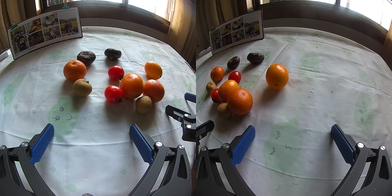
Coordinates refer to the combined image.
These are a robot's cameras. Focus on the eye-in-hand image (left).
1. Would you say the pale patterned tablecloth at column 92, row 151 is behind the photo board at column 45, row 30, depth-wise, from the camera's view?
No
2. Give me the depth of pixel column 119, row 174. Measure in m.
0.079 meters
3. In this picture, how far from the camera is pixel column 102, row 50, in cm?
23.6 centimeters
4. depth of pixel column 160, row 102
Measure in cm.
14.2 centimeters
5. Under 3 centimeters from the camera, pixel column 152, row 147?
No
